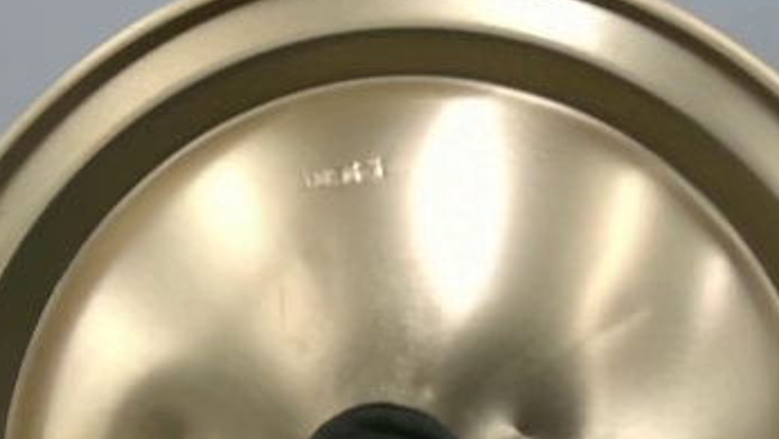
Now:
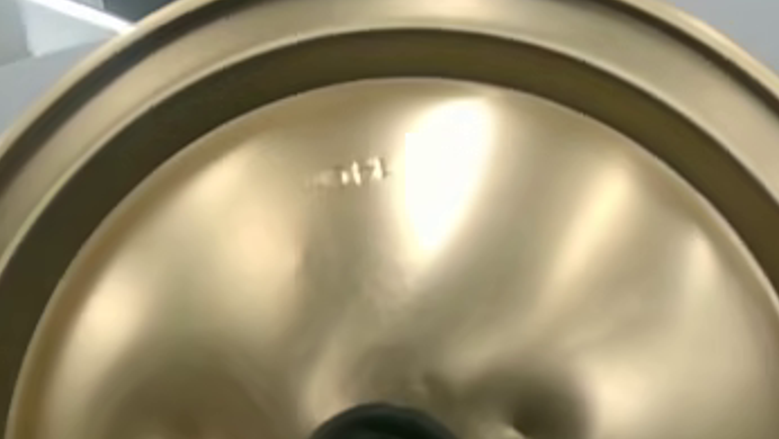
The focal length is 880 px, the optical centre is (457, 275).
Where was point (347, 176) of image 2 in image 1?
moved
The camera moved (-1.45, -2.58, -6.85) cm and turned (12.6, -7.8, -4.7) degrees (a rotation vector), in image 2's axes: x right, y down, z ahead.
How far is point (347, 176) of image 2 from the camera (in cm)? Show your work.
Same point in image 1: it moved, so can't triangulate
Depth by eye ~ 16.0 cm
